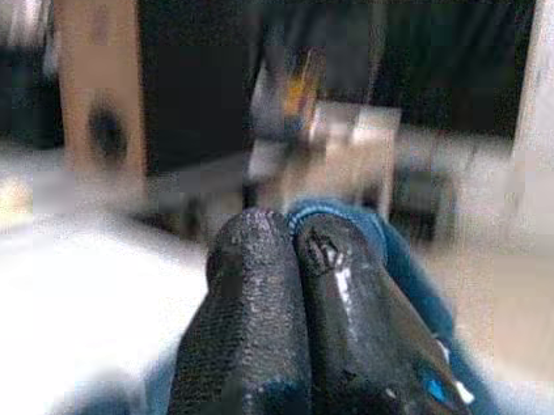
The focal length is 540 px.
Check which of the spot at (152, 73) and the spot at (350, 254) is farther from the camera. The spot at (152, 73)
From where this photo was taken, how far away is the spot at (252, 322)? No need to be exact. Approximately 63 mm
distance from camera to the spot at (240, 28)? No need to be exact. Approximately 903 mm
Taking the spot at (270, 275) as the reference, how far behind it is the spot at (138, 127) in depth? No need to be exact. Approximately 744 mm
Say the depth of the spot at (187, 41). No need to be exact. Approximately 819 mm
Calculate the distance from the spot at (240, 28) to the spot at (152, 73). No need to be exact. Approximately 197 mm
